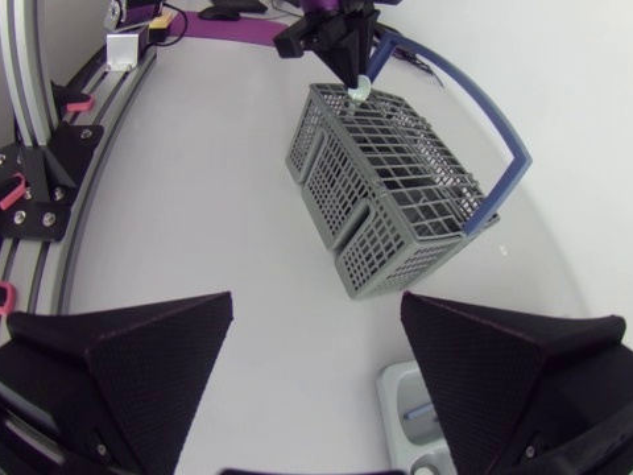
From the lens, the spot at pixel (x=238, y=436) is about 200mm away.
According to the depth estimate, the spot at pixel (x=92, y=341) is 41mm from the camera.
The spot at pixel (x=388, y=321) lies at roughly 310mm from the camera.
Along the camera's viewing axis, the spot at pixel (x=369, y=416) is 243mm out.
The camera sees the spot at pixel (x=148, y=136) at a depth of 341mm.
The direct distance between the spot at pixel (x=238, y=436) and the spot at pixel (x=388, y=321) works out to 192mm.
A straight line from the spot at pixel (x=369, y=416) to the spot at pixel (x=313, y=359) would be 79mm long.
